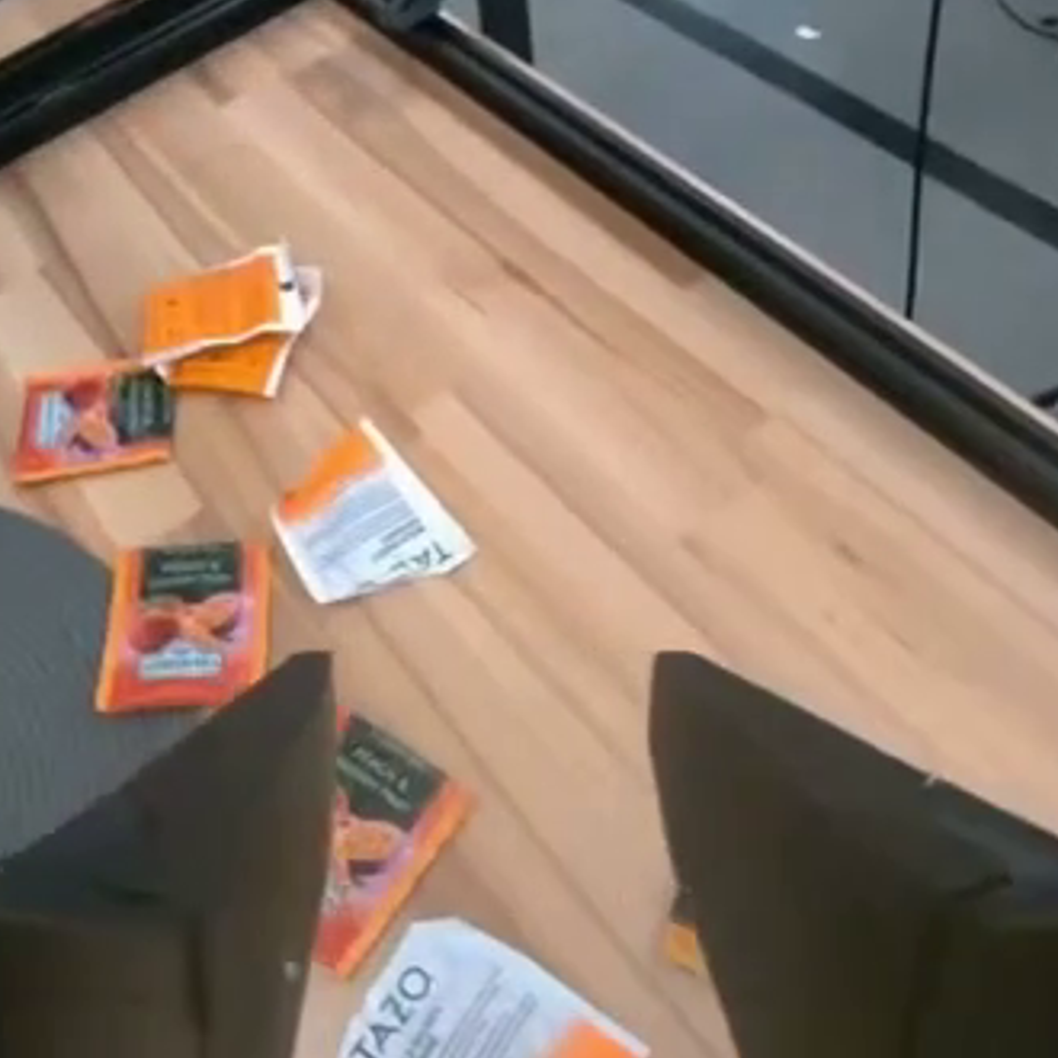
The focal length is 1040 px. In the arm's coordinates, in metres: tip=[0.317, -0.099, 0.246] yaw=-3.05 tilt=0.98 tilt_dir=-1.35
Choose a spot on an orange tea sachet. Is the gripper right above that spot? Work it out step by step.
Orange tea sachet: at (190, 613)
Going straight down, the gripper lands at: (592, 1051)
Error right in the picture ≈ -0.145 m
Error up in the picture ≈ 0.163 m
Picture right, in the arm's axes = (cos(yaw), sin(yaw)) = (cos(-3.05), sin(-3.05)) = (-0.996, -0.091)
Picture up, in the arm's axes = (-sin(yaw), cos(yaw)) = (0.091, -0.996)
Move = error right · picture right + error up · picture up = -0.145 · (-0.996, -0.091) + 0.163 · (0.091, -0.996) = (0.159, -0.149) m
Target = tip + move = (0.317, -0.099) + (0.159, -0.149) = (0.476, -0.248) m
Length of the move = √(0.159² + (-0.149)²) = 0.218 m
Lined up (within 0.02 m)? 0.218 ≥ 0.02, so no
